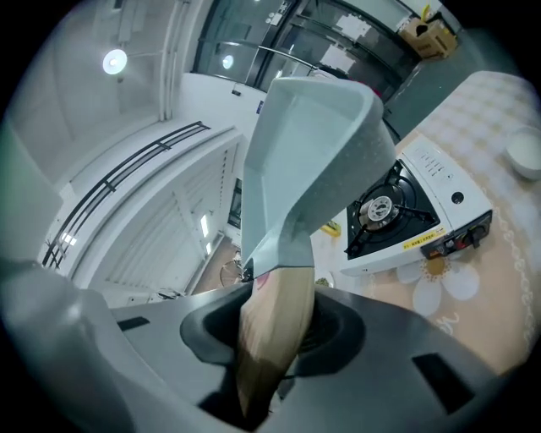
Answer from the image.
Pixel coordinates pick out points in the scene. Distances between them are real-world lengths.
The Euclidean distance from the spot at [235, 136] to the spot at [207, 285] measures 6.24 m.
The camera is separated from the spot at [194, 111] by 2.57 m.
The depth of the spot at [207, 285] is 5.34 m.
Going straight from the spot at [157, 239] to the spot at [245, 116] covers 3.35 m.
